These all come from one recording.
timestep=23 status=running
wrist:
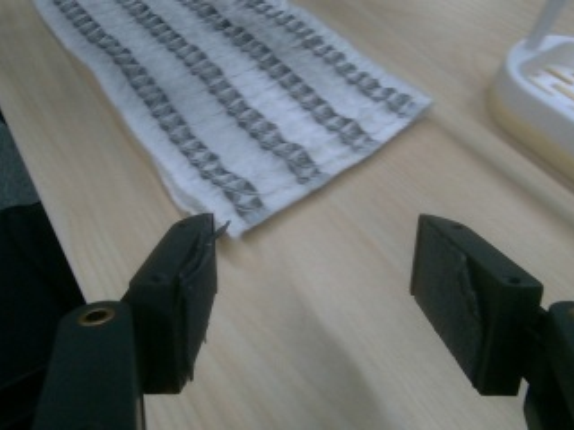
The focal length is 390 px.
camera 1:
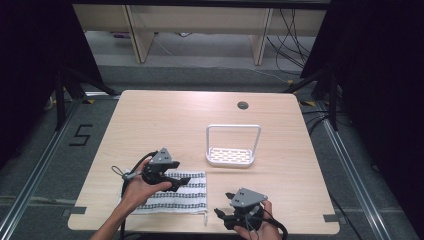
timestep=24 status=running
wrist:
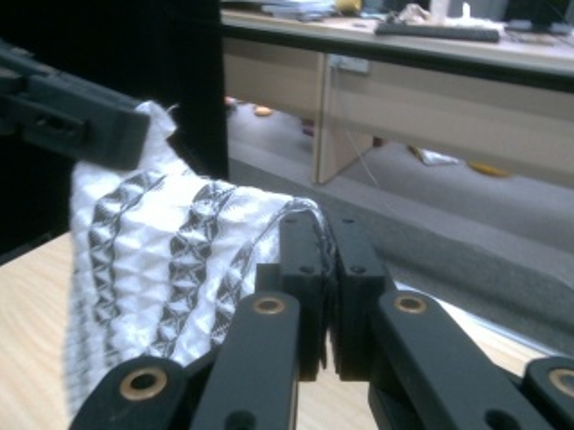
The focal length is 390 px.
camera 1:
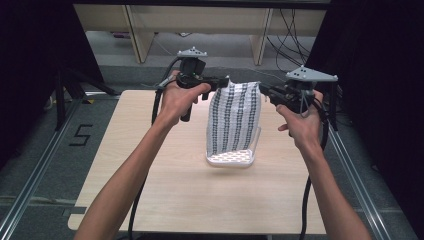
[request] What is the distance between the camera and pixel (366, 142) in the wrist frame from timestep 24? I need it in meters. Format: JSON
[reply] {"result_m": 2.183}
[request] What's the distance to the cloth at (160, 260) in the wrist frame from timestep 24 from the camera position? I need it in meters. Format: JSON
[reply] {"result_m": 0.135}
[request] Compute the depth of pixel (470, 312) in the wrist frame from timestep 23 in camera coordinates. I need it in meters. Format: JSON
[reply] {"result_m": 0.077}
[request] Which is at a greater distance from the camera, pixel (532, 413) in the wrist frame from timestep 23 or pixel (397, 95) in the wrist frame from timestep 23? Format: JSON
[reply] {"result": "pixel (397, 95) in the wrist frame from timestep 23"}
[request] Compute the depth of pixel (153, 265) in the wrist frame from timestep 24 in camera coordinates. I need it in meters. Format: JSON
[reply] {"result_m": 0.141}
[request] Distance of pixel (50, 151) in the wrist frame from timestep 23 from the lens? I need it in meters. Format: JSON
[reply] {"result_m": 0.191}
